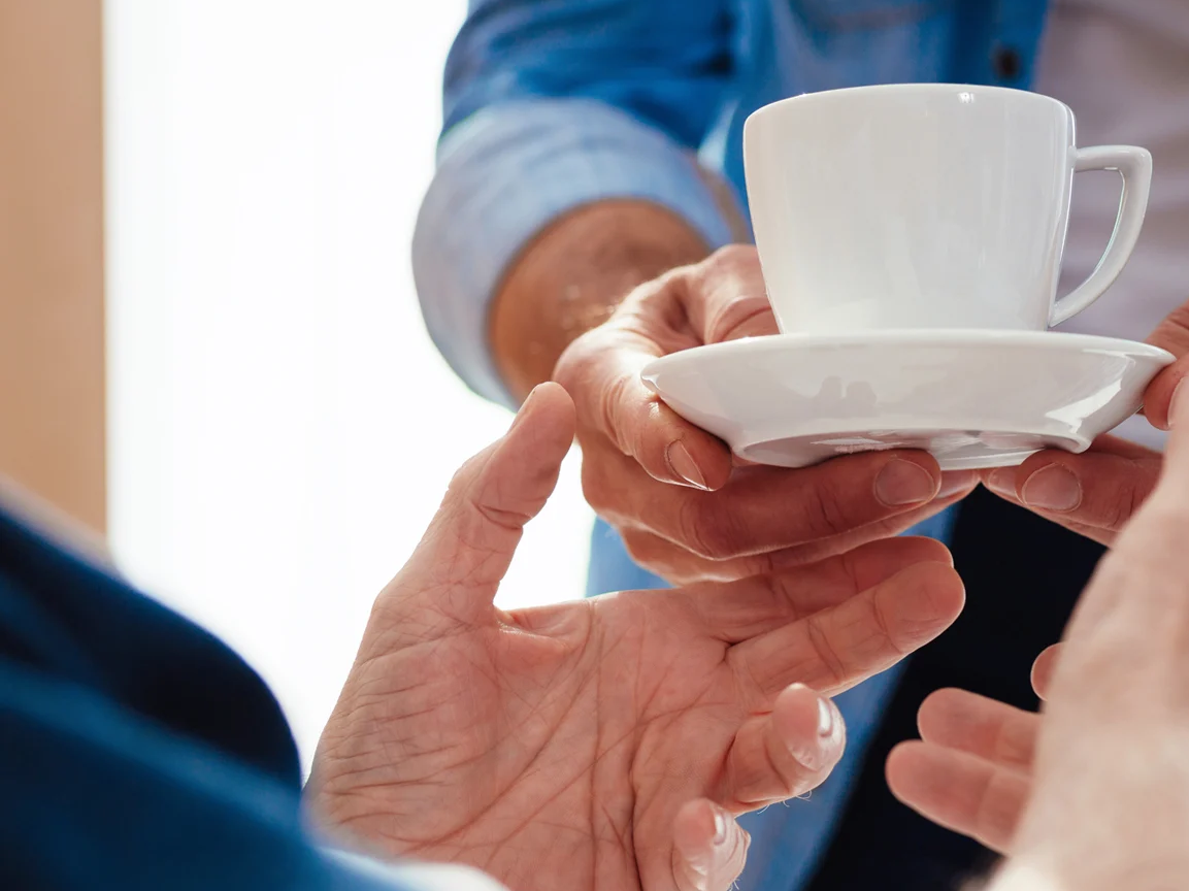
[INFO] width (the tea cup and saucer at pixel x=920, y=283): 156 mm
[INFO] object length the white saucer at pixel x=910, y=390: 135 mm
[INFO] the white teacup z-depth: 608 mm
